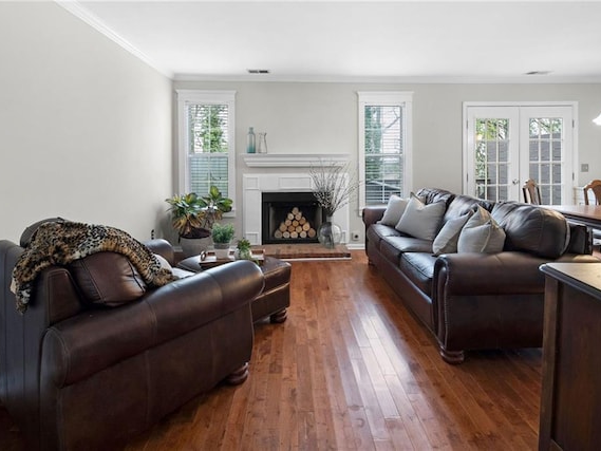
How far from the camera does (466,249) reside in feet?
9.17

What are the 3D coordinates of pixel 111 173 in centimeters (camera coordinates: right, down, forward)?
(-183, -50, 423)

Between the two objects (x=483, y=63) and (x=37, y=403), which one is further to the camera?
(x=483, y=63)

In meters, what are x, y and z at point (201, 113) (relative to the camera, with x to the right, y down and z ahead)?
(-1.45, -1.64, 6.35)

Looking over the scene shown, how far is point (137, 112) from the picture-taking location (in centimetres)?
492

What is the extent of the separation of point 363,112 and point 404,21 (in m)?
2.40

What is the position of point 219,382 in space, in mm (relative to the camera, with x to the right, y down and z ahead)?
(-445, 864, 2383)

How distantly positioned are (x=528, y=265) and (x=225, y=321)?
1755mm

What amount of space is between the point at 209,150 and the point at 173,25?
2392 mm

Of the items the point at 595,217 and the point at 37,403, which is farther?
the point at 595,217

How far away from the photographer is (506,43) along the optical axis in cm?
470

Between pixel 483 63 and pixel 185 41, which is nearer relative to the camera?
pixel 185 41

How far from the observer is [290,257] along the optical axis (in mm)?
5777

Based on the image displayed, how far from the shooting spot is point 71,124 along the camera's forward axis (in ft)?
11.4

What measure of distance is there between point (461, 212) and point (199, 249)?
11.2ft

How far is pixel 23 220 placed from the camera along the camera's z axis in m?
2.82

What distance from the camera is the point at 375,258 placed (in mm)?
4823

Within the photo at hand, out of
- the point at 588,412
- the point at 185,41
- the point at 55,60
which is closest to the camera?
the point at 588,412

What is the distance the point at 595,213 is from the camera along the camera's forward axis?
12.6 ft

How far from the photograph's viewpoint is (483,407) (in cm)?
213

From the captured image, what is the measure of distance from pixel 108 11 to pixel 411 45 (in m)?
3.05

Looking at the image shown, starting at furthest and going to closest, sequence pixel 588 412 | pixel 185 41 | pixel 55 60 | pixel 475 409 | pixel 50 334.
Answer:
1. pixel 185 41
2. pixel 55 60
3. pixel 475 409
4. pixel 50 334
5. pixel 588 412

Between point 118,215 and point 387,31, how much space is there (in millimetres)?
3277
